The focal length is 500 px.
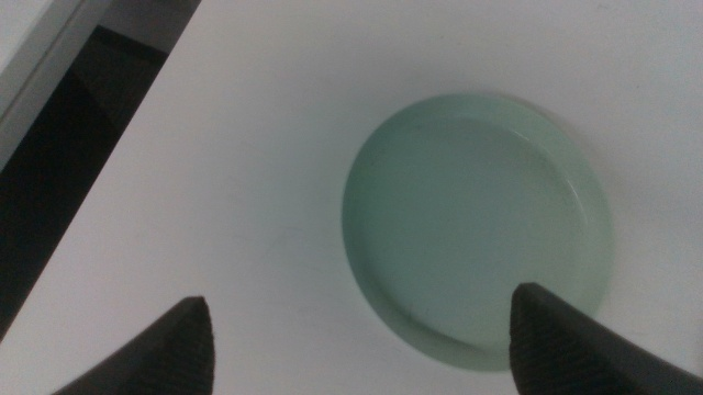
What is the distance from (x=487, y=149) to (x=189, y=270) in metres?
0.219

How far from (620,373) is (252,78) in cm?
31.6

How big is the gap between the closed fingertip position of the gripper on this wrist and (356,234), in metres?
0.203

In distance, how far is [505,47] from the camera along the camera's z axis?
0.390 metres

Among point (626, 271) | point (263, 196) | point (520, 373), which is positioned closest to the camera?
point (520, 373)

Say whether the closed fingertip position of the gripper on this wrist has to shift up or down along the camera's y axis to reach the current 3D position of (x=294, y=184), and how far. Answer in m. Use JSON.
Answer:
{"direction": "up", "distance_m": 0.039}

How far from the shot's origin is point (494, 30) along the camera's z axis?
0.394 meters

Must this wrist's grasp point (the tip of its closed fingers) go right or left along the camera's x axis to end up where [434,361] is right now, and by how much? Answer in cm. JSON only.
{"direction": "right", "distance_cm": 4.5}

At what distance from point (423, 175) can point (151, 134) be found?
18.4 centimetres

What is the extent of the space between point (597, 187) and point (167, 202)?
0.943 ft

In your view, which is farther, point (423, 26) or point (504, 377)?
point (423, 26)

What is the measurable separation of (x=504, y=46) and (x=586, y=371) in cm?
34.9

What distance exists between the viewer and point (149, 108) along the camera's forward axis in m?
0.332

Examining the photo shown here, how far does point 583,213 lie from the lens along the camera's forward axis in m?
0.351

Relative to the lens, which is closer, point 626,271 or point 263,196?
point 263,196

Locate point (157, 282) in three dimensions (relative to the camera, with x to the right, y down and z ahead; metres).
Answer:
(-0.120, 0.050, 0.301)

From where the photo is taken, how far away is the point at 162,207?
0.314 metres

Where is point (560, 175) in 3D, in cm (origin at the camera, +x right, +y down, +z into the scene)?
(14.7, -1.8, 35.9)

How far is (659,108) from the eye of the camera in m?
0.396

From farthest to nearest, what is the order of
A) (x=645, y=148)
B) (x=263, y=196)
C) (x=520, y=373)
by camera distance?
(x=645, y=148), (x=263, y=196), (x=520, y=373)

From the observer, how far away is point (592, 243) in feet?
1.141

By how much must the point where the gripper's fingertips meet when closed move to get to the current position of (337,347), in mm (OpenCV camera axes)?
(-16, 62, 186)

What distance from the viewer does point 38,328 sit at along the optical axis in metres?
0.284

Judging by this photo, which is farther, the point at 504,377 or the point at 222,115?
the point at 222,115

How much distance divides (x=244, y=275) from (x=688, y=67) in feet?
1.288

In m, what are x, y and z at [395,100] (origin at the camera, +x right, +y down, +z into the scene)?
(0.028, -0.073, 0.361)

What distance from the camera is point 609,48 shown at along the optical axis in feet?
1.332
